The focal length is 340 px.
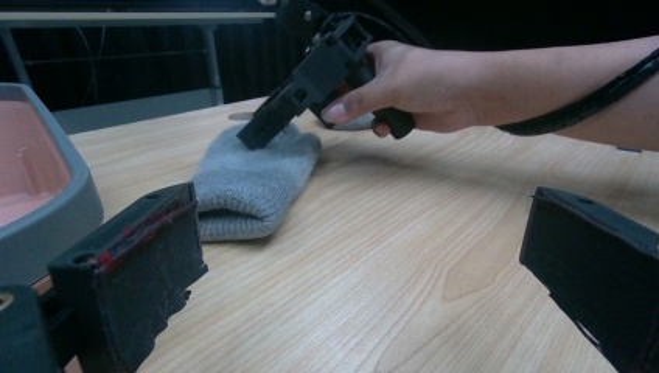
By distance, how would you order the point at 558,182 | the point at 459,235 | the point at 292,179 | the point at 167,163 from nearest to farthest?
the point at 459,235, the point at 292,179, the point at 558,182, the point at 167,163

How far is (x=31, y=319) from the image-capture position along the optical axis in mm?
49

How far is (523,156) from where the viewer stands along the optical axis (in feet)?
1.175

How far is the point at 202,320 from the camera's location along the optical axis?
0.167 meters

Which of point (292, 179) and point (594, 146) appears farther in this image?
point (594, 146)

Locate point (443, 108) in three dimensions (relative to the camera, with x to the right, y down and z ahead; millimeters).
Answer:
(89, -61, 262)

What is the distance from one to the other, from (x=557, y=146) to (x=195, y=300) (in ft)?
1.325

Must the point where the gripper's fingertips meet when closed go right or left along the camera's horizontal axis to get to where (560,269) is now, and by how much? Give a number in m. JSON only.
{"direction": "right", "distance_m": 0.044}

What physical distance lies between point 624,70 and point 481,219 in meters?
0.129

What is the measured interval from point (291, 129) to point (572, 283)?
0.291 m

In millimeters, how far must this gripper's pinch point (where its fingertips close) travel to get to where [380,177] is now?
202

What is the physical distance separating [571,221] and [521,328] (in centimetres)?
11.3

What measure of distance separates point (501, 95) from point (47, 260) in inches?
10.52

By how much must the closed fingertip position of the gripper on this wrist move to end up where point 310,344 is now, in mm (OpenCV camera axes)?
(-19, 65, 41)

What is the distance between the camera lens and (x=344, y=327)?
0.163m

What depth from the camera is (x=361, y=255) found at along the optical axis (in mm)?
211

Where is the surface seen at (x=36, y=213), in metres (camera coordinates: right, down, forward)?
(-0.075, 0.007, 0.086)

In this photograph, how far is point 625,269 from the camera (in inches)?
2.45

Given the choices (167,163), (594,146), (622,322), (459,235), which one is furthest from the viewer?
(594,146)

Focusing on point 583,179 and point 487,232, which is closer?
point 487,232

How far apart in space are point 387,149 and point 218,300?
25.5 cm

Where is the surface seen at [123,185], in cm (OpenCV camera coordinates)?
(-18.3, -0.1, 29.8)

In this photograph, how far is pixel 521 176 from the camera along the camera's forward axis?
0.312 meters

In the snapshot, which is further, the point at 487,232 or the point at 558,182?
the point at 558,182

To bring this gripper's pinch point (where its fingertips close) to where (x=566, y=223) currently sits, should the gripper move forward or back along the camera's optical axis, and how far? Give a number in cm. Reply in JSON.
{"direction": "back", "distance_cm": 3.8}

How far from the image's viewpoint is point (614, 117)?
0.741 ft

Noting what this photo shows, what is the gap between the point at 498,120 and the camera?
0.259 metres
